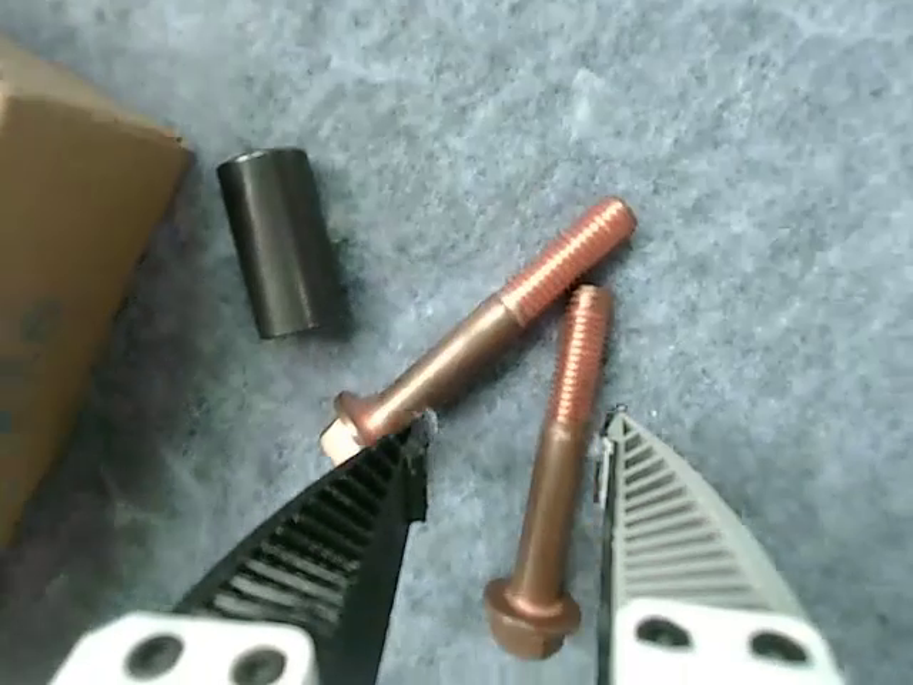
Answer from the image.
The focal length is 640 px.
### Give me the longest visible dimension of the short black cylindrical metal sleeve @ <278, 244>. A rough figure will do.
3 cm

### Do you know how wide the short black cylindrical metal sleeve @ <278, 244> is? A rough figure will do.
2 cm

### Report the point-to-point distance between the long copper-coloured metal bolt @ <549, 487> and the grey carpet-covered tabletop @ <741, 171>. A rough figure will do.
7 cm

